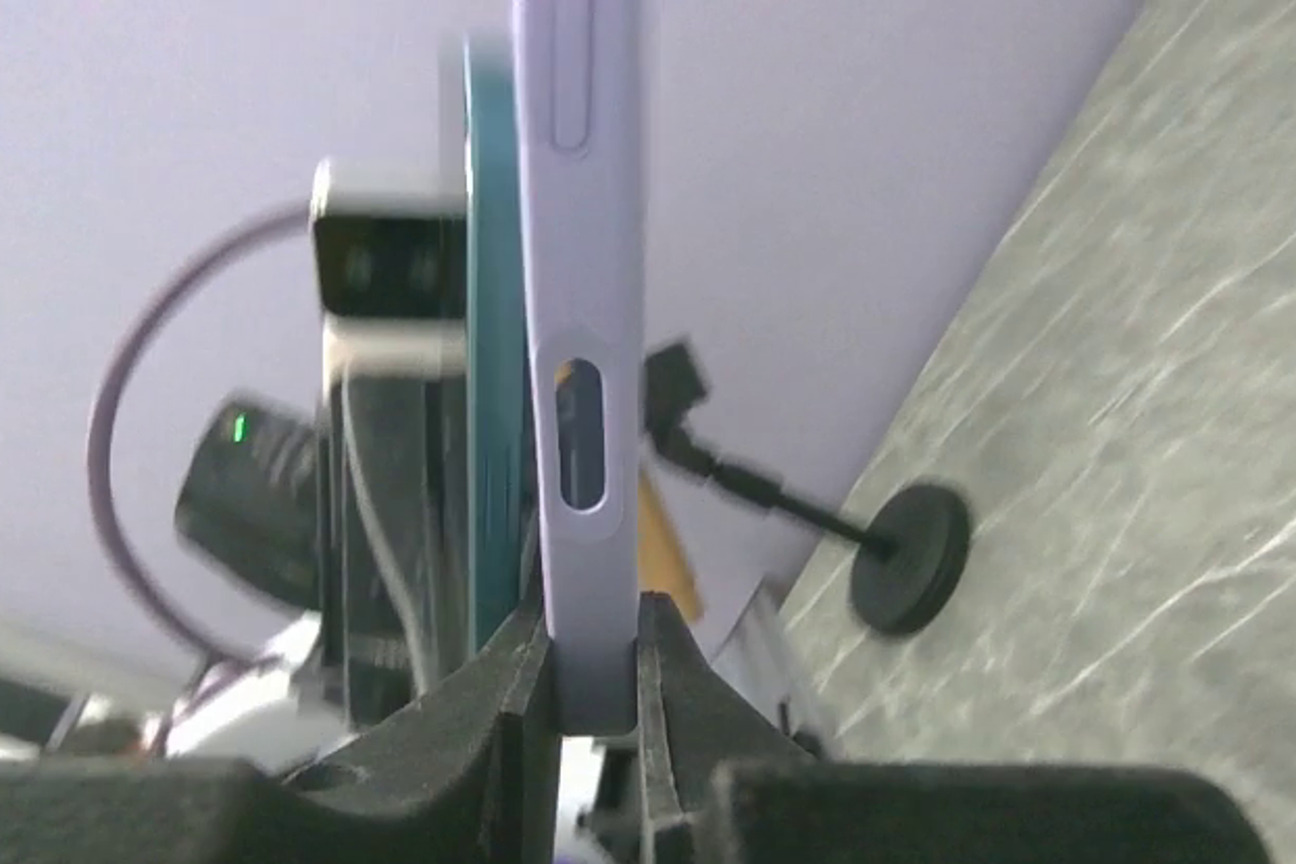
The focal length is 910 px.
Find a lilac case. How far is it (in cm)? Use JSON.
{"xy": [580, 78], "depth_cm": 8.4}
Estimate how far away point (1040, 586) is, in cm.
47.4
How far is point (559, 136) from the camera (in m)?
0.086
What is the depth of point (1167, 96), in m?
0.544
